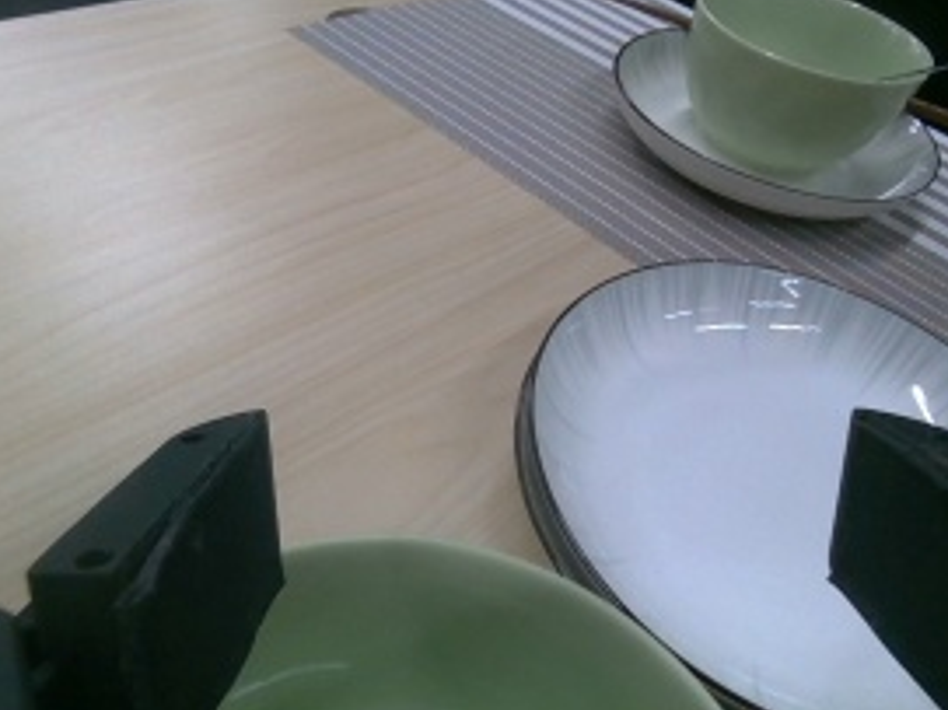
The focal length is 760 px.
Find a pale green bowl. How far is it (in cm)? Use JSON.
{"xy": [809, 33], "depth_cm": 42.2}
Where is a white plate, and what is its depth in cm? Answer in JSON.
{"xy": [883, 176], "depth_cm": 40.6}
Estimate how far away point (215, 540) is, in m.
0.08
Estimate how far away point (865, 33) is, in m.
0.41
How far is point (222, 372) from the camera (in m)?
0.26
